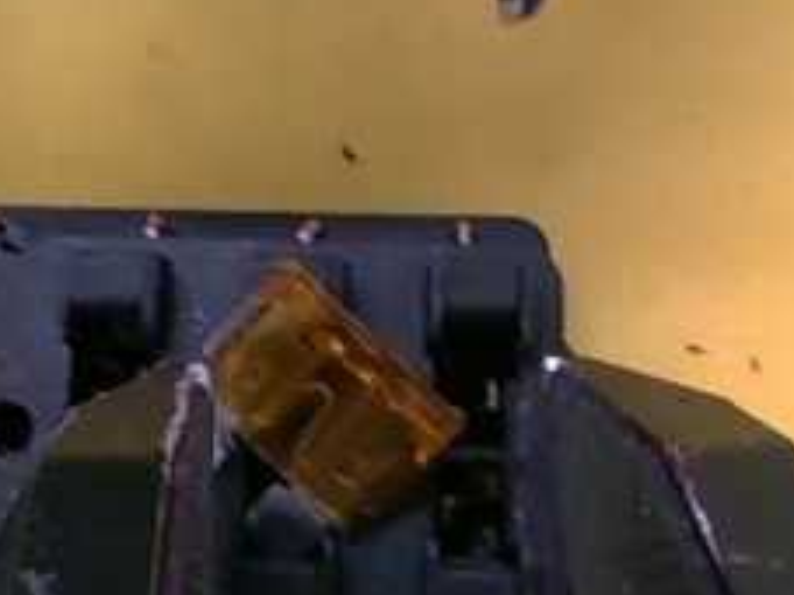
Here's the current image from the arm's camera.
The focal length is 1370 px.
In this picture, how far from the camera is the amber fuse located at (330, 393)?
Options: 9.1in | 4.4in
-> 4.4in
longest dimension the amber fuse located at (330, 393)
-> 0.8in.
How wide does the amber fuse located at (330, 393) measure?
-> 0.5in.
